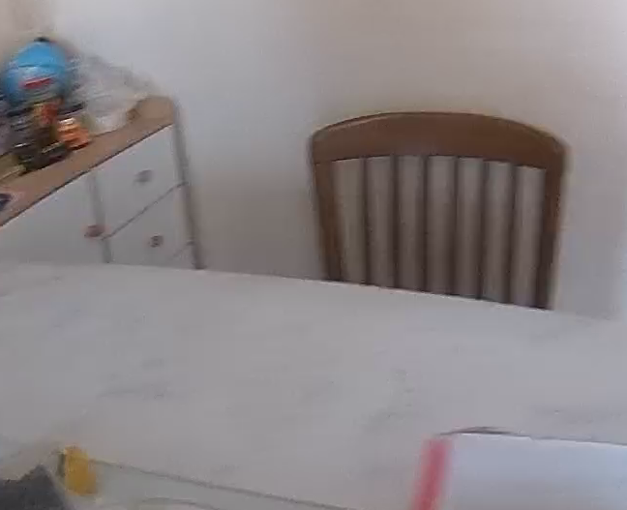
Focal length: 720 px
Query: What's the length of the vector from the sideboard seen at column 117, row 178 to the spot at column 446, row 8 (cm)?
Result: 66.2 cm
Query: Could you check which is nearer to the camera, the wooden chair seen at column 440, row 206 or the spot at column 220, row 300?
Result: The spot at column 220, row 300
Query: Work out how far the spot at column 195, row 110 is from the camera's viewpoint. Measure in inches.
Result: 58.2 in
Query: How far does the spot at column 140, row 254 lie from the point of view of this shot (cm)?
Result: 139.4 cm
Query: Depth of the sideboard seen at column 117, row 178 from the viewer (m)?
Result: 1.306 m
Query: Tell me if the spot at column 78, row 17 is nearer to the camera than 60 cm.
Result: No
